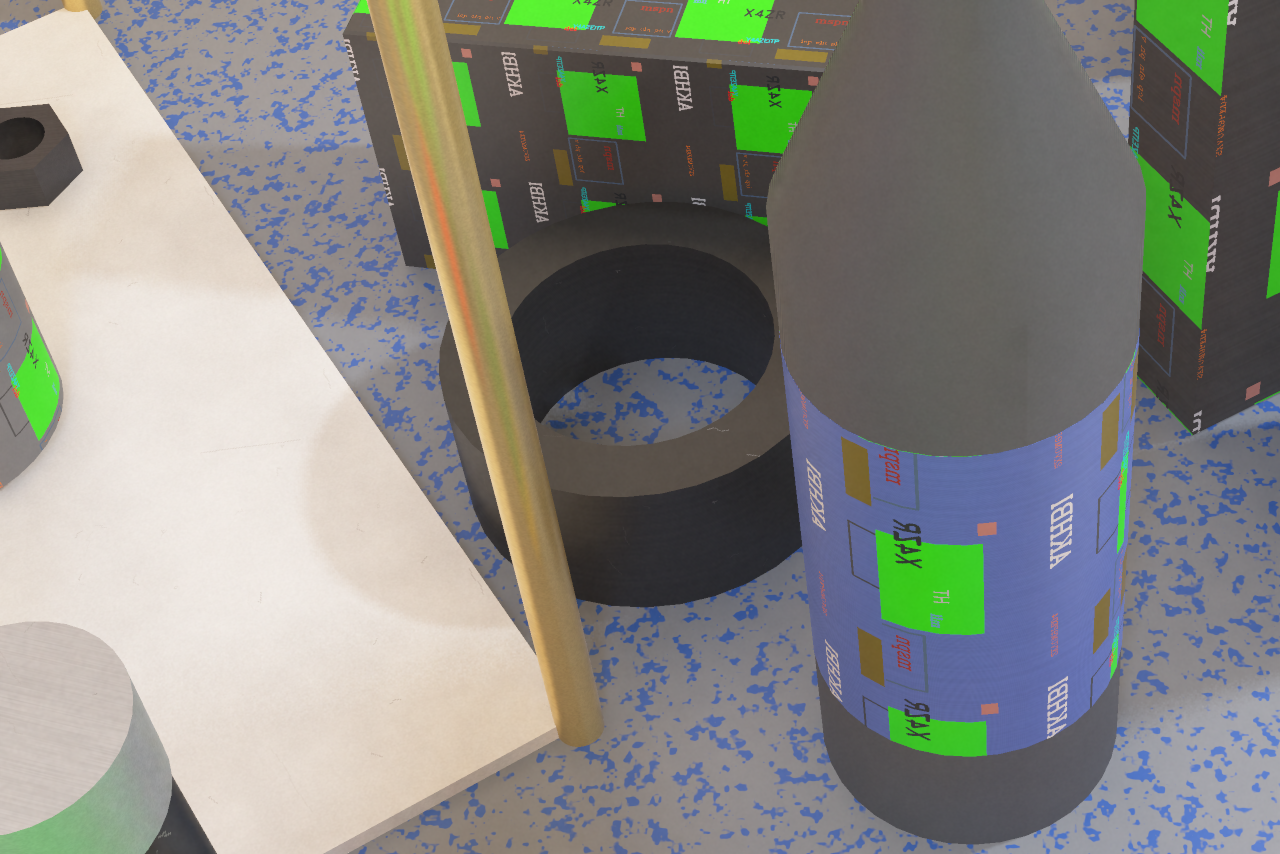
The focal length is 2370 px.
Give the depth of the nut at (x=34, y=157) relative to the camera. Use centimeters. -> It's roughly 77.6 cm from the lens.
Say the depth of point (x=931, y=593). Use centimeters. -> 51.6 cm, roughly.
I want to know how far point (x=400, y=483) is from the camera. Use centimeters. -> Roughly 68.6 cm from the viewpoint.
